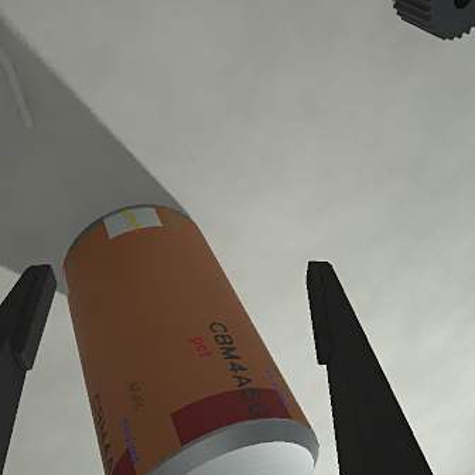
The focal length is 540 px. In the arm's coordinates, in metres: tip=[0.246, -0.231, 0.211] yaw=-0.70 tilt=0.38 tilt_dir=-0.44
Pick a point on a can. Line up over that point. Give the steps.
Can: at (177, 359)
Where the gripper would land: (83, 64)
Offset right in the image ~ 0.003 m
Offset up in the image ~ -0.061 m
Image right, in the arm's axes = (cos(yaw), sin(yaw)) = (cos(-0.70), sin(-0.70)) = (0.765, -0.644)
Image up, in the arm's axes = (-sin(yaw), cos(yaw)) = (0.644, 0.765)
Move = offset right * image right + offset up * image up = 0.003 * (0.765, -0.644) + (-0.061) * (0.644, 0.765) = (-0.037, -0.049) m
Target = tip + move = (0.246, -0.231) + (-0.037, -0.049) = (0.209, -0.280) m
Length of the move = sqrt((-0.037)**2 + (-0.049)**2) = 0.061 m
Lined up before moving (within 0.02 m)? 0.061 >= 0.02, so no
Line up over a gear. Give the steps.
Gear: at (437, 3)
Where the gripper would land: (83, 64)
Offset right in the image ~ 0.132 m
Offset up in the image ~ 0.016 m
Image right, in the arm's axes = (cos(yaw), sin(yaw)) = (cos(-0.70), sin(-0.70)) = (0.765, -0.644)
Image up, in the arm's axes = (-sin(yaw), cos(yaw)) = (0.644, 0.765)
Move = offset right * image right + offset up * image up = 0.132 * (0.765, -0.644) + 0.016 * (0.644, 0.765) = (0.111, -0.073) m
Target = tip + move = (0.246, -0.231) + (0.111, -0.073) = (0.357, -0.304) m
Length of the move = sqrt(0.111**2 + (-0.073)**2) = 0.133 m
Lined up before moving (within 0.02 m)? 0.133 >= 0.02, so no
